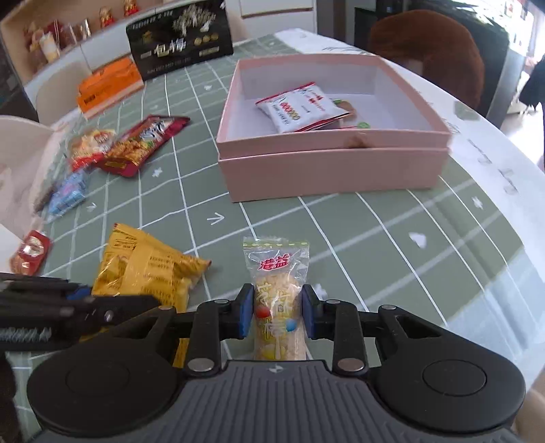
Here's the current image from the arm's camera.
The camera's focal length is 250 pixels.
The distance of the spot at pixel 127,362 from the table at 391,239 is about 20.0 centimeters.
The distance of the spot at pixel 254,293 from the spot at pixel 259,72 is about 30.2 centimeters.
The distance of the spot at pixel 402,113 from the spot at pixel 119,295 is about 33.1 centimeters.
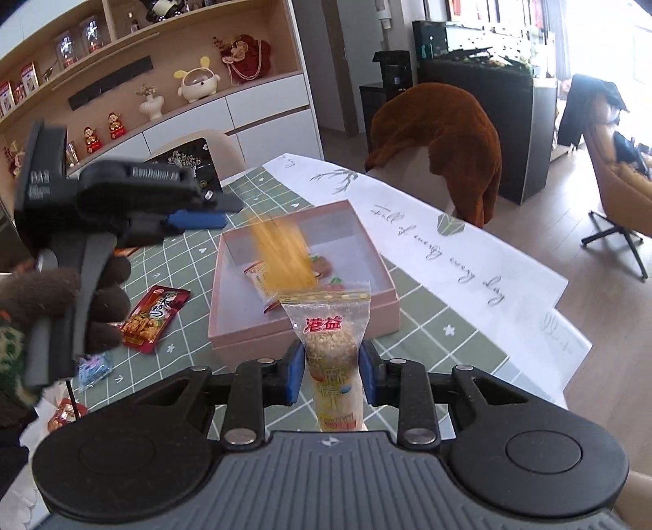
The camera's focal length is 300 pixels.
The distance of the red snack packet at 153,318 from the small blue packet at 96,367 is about 12.7 centimeters.
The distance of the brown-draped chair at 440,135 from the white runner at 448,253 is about 66.7 centimeters.
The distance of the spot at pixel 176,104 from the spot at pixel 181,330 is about 144.4 centimeters.
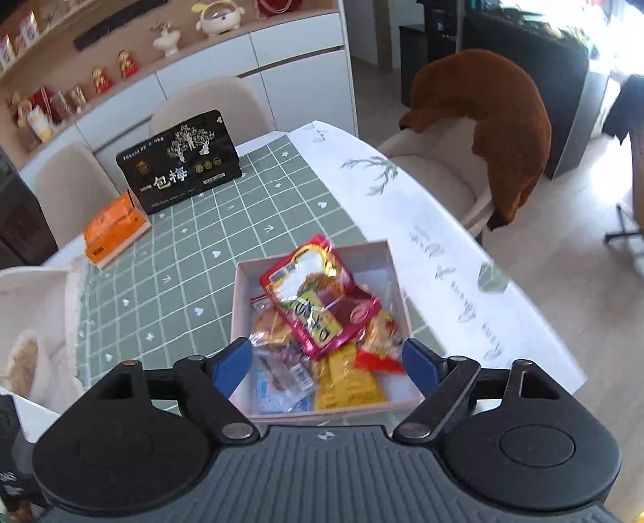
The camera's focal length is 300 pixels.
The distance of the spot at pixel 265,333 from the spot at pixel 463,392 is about 30.3 centimeters.
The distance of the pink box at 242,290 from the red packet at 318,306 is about 11.2 centimeters.
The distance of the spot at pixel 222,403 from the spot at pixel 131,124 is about 141.7 centimeters.
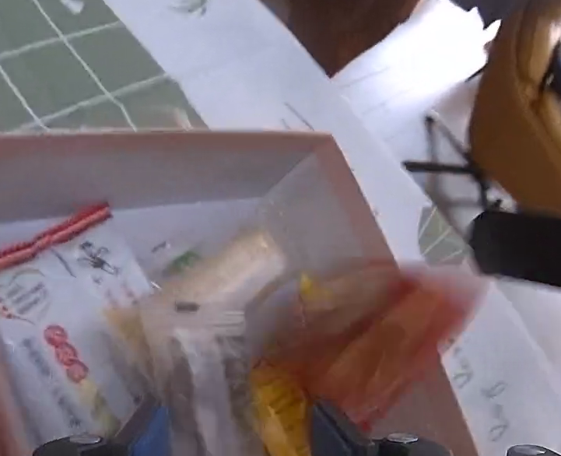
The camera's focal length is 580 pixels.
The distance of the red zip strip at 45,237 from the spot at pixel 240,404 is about 11.0 centimeters.
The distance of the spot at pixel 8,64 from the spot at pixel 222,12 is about 19.2 centimeters.
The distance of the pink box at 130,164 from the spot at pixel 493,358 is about 31.9 centimeters.
